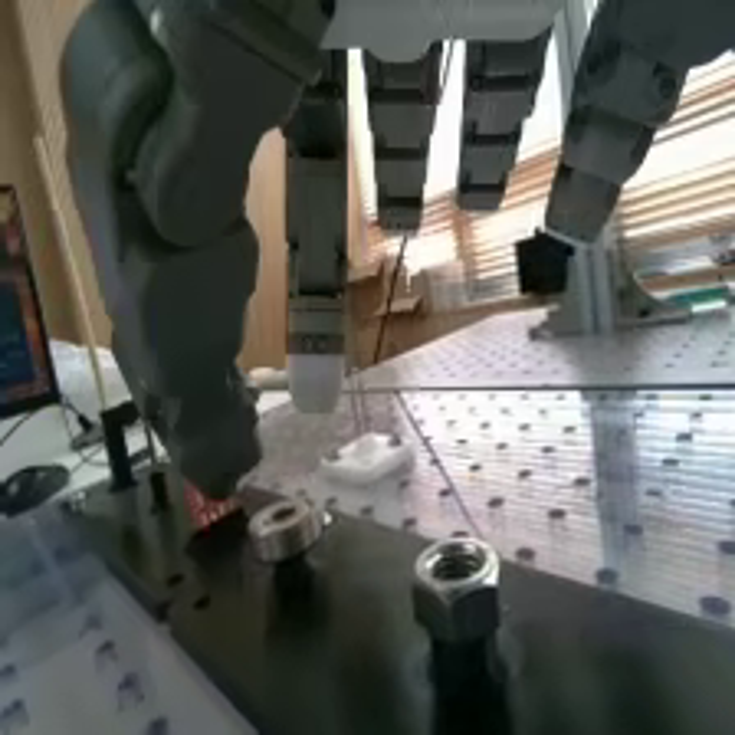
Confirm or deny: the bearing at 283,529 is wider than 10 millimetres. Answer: yes
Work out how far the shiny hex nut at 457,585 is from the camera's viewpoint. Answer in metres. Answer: 0.092 metres
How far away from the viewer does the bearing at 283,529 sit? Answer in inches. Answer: 5.5 inches
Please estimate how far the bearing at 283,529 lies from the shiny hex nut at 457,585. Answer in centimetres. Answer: 6.6 centimetres
